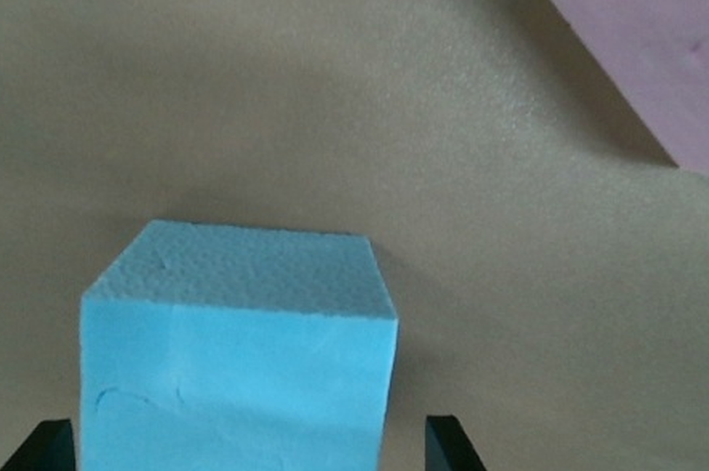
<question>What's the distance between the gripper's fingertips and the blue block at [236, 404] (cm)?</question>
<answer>Approx. 5.6 cm</answer>
